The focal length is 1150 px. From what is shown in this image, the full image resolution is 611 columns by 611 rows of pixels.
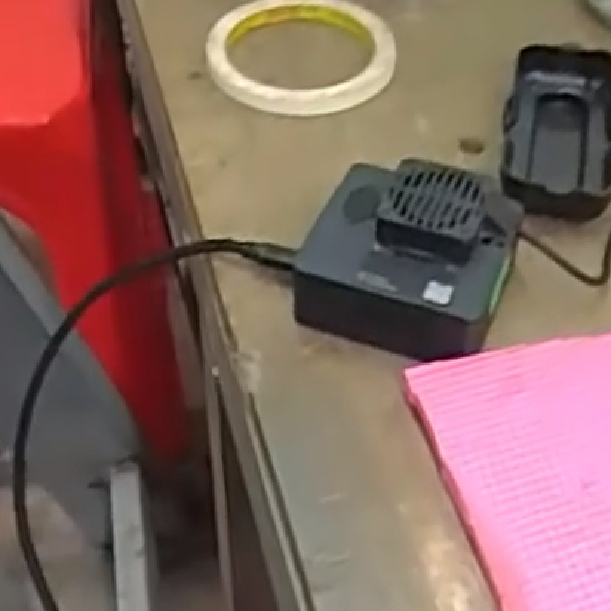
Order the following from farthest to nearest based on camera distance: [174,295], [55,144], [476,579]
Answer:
[174,295]
[55,144]
[476,579]

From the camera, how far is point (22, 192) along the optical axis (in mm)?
1109

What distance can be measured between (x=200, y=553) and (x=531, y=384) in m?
0.813

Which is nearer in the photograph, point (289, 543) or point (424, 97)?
point (289, 543)

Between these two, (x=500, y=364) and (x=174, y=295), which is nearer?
(x=500, y=364)

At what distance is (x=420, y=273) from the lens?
0.448 m

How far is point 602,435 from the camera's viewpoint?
42.3 centimetres

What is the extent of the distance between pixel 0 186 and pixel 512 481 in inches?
31.11

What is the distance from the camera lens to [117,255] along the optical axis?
128.6cm

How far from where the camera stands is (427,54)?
59.2 centimetres

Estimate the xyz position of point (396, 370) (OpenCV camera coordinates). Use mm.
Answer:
(36, 25, 453)

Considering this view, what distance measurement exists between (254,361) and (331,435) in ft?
0.149

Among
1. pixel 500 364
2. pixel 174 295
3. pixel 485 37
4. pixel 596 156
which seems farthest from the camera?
pixel 174 295

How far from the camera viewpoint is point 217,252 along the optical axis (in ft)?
1.616

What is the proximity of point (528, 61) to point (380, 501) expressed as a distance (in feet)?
0.831

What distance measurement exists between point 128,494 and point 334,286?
618 mm

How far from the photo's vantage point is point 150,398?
132.9cm

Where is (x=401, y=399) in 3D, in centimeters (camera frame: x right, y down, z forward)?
(3.6, 3.6, 44.2)

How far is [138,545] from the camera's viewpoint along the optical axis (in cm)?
101.0

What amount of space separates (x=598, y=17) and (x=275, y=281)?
10.31 inches

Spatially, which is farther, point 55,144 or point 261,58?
point 55,144

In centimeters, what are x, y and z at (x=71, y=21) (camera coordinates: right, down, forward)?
(-21.7, -26.4, 105.0)

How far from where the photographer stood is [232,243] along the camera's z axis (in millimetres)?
492
